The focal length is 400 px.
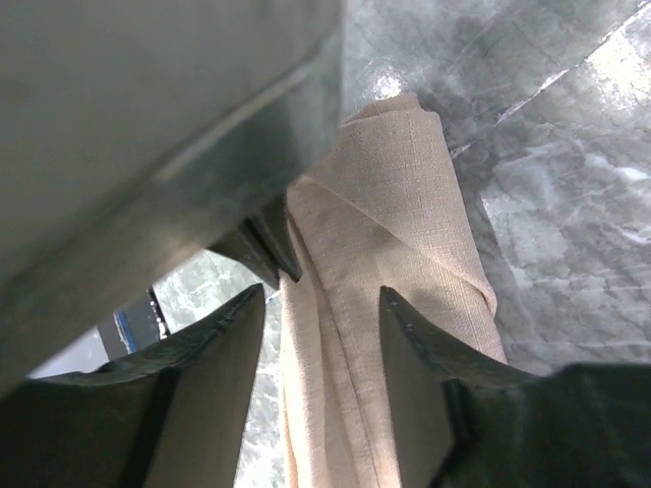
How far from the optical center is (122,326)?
1.215ft

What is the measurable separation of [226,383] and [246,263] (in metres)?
0.054

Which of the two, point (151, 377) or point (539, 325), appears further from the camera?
point (539, 325)

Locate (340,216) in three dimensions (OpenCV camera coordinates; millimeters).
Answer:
(3, -12, 187)

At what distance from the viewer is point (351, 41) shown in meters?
0.188

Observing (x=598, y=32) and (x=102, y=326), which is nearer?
(x=598, y=32)

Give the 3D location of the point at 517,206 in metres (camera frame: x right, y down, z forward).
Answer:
(0.070, -0.013, 0.151)

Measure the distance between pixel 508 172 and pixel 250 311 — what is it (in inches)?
4.24

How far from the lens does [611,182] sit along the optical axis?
0.132m

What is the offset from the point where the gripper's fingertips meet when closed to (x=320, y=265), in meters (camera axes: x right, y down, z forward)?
(-0.001, -0.007, 0.045)

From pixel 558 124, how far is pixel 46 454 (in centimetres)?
16.0

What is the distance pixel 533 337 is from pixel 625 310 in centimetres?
3.2

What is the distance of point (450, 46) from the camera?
0.159m

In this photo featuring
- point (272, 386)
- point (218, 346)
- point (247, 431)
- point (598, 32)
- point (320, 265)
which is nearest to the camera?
point (218, 346)

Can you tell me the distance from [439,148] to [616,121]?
2.28 inches

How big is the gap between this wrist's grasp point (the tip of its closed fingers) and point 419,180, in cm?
5.7

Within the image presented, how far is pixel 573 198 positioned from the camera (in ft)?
0.457

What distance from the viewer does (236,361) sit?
106mm

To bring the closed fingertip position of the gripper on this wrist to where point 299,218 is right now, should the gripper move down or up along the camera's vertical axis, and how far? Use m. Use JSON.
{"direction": "up", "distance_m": 0.030}

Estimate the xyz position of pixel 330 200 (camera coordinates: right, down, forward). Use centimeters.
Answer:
(-0.2, -1.9, 18.8)

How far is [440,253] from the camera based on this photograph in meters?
0.152

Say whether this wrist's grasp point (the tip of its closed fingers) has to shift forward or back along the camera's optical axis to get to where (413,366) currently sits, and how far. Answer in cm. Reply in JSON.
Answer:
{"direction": "back", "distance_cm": 7.1}

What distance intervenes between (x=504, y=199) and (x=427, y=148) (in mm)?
35

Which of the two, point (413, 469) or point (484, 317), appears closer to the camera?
point (413, 469)

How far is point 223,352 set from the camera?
0.094 meters

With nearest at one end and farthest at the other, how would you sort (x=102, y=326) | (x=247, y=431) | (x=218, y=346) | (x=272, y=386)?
(x=218, y=346)
(x=272, y=386)
(x=247, y=431)
(x=102, y=326)

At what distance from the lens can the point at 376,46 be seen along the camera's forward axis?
7.07 inches
